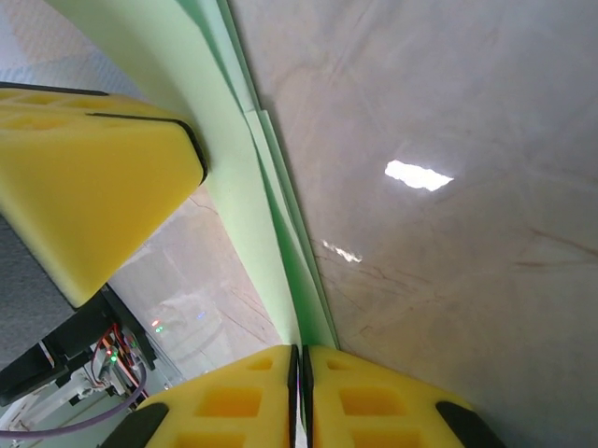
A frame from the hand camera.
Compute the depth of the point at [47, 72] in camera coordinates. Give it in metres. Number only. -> 0.175
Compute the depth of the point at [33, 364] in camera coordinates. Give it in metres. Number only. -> 0.355
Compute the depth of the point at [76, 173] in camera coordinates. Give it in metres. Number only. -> 0.067
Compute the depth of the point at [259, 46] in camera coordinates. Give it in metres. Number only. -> 0.061
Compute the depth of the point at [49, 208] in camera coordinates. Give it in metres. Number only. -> 0.065
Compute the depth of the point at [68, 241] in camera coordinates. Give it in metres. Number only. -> 0.069
